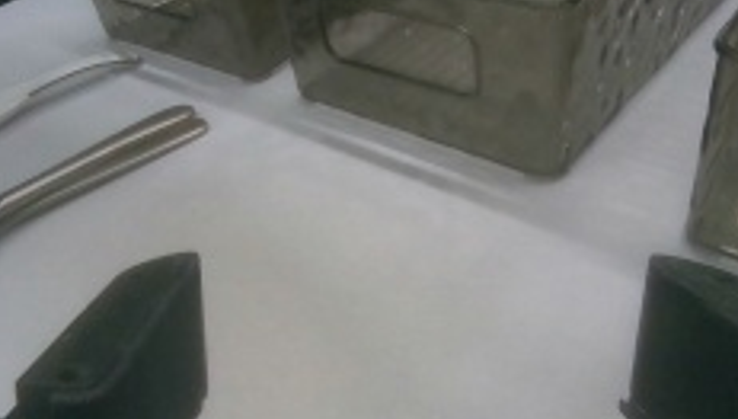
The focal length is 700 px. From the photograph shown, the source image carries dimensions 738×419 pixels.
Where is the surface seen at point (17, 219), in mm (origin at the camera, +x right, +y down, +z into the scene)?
(-163, 5, 319)

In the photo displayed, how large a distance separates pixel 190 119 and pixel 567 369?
9.10 inches

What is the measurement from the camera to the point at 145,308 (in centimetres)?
8.1

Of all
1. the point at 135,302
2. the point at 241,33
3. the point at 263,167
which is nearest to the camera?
the point at 135,302

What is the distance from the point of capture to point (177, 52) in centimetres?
41.6

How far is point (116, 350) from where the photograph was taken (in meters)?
0.072

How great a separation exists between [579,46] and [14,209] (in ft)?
0.841

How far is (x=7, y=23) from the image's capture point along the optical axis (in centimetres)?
50.4

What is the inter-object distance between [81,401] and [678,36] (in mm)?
341

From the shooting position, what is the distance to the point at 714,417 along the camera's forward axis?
3.28 inches

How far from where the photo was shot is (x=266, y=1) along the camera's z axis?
36.6 cm

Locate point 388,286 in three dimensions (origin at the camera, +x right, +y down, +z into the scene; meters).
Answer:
(0.007, 0.029, 0.257)

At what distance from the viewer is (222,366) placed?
0.238 metres

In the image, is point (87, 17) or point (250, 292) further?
point (87, 17)

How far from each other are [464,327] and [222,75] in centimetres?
23.1

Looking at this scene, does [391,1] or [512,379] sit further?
[391,1]

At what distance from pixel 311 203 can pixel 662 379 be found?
0.716 ft

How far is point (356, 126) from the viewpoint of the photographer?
1.113 feet

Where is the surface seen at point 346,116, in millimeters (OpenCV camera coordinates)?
(-11, -45, 347)

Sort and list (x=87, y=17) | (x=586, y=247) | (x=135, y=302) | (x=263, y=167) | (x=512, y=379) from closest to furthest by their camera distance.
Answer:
(x=135, y=302), (x=512, y=379), (x=586, y=247), (x=263, y=167), (x=87, y=17)

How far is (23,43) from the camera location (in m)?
0.474

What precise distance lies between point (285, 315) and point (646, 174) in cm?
15.5

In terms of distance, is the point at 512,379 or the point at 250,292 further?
the point at 250,292
